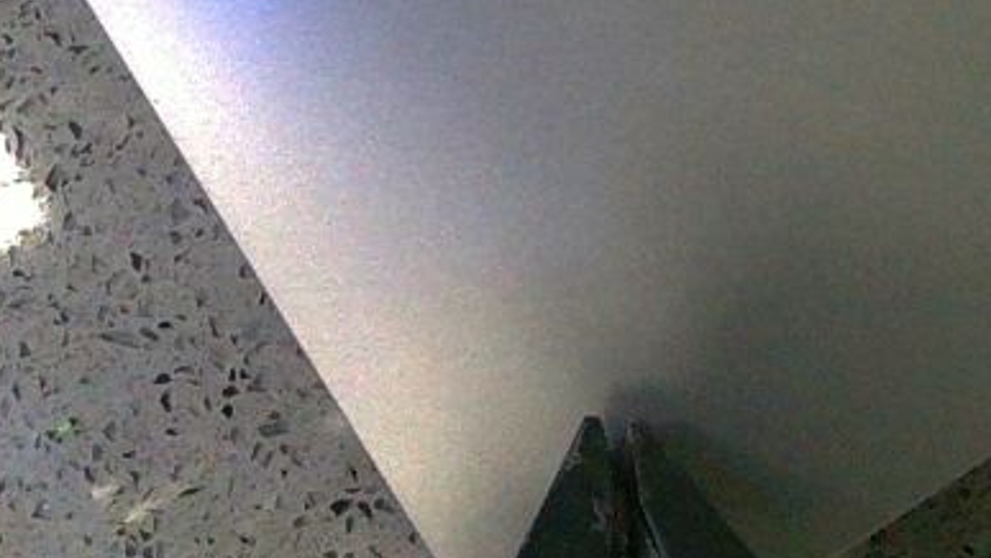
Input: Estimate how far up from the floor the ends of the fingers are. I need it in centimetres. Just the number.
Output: 2.7
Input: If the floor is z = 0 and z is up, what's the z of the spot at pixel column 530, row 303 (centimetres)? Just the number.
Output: 1.8
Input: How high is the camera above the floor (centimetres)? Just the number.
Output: 12.9
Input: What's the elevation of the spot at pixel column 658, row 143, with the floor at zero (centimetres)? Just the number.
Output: 2.1
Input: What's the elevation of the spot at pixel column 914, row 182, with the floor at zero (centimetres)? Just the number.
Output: 1.8
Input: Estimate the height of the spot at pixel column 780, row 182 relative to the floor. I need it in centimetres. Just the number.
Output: 2.0
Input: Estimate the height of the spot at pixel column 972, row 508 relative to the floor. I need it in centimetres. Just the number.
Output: 0.0
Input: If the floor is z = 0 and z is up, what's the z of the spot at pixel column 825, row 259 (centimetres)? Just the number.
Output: 1.8
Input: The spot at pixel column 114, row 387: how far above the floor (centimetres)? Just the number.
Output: 0.0
